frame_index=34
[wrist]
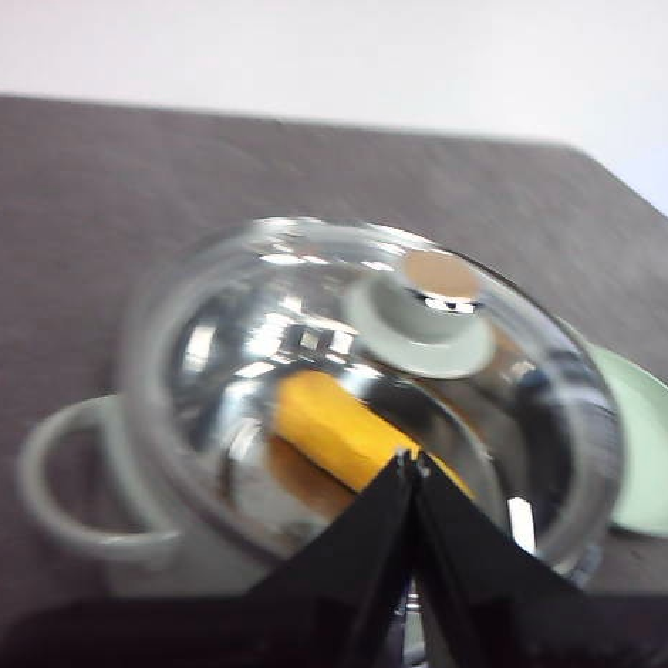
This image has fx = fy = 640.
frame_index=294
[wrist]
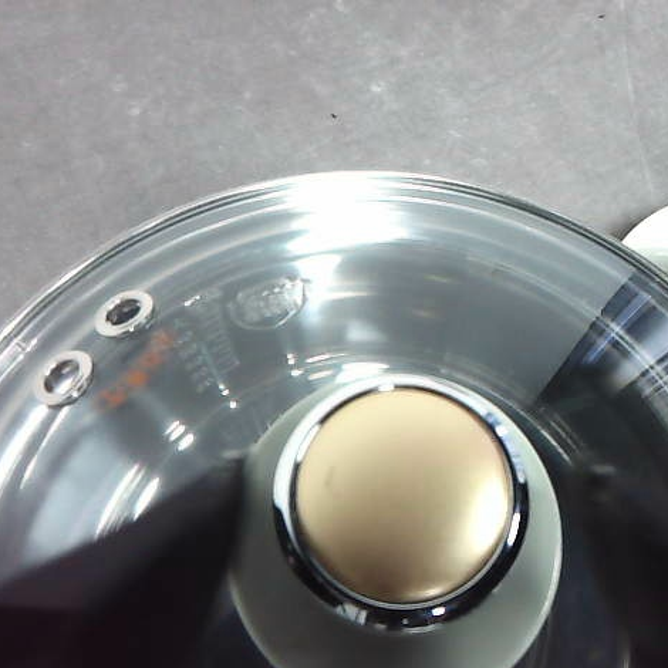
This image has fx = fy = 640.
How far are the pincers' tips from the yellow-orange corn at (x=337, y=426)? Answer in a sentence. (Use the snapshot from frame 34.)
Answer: I'd put it at 229 mm.
